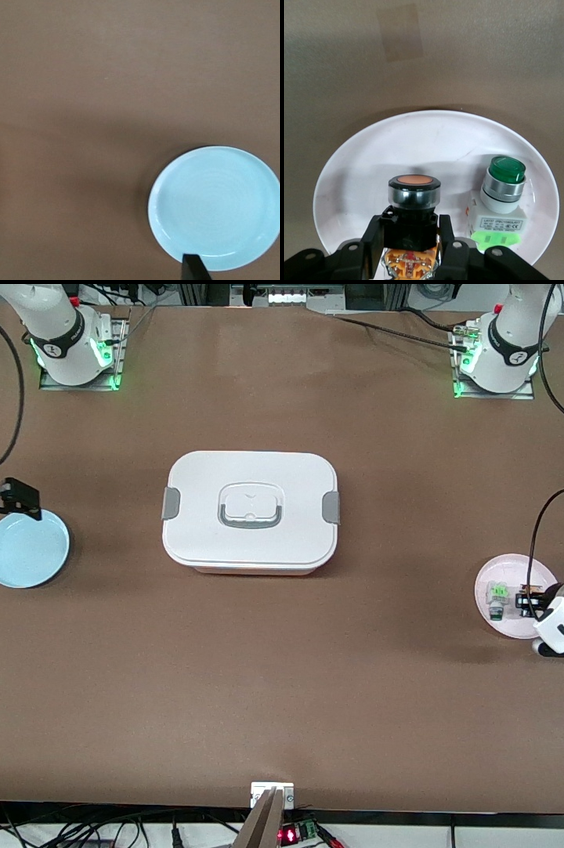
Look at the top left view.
Prompt: Determine the left-right offset of the blue plate located at (216,205) from the fingertips. Report lengths in m.
Response: right 0.166 meters

Prompt: Along the approach axis only, how far from the fingertips to the blue plate located at (216,205) in m?
Response: 0.301 meters

